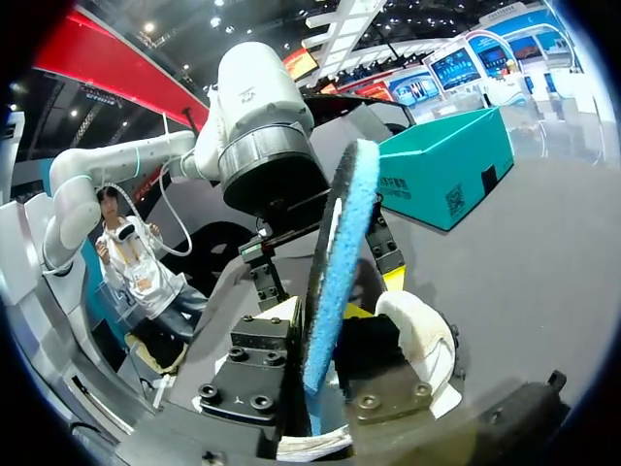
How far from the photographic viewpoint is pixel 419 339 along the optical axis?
8.8cm

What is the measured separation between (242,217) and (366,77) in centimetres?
613.9

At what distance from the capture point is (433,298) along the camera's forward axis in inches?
8.27

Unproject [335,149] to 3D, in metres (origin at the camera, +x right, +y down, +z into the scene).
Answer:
(0.252, -0.929, 2.468)

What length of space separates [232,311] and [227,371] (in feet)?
1.529

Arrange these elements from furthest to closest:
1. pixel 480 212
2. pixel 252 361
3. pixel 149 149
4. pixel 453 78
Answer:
pixel 453 78, pixel 149 149, pixel 480 212, pixel 252 361

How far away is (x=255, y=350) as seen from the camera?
6.9cm

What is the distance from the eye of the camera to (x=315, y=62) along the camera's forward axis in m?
4.987

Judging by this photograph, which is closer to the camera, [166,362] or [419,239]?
[419,239]

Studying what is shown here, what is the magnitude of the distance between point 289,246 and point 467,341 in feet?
1.888

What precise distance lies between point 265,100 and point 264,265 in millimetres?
155

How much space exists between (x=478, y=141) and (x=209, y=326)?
0.725 meters

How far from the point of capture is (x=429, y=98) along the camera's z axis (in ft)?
16.235

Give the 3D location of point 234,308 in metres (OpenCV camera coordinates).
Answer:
(-0.203, 0.212, 0.459)

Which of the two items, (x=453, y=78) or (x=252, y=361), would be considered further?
(x=453, y=78)

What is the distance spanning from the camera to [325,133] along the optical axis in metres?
2.403

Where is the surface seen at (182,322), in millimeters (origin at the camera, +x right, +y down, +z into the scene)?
(-879, 657, 1047)

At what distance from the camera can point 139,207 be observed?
225.7 cm

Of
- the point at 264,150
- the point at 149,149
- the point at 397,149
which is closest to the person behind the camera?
the point at 264,150

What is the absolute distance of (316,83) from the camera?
17.448ft

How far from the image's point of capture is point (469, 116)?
35.5 centimetres

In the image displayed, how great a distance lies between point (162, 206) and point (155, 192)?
28.1 cm

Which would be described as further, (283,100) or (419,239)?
(419,239)
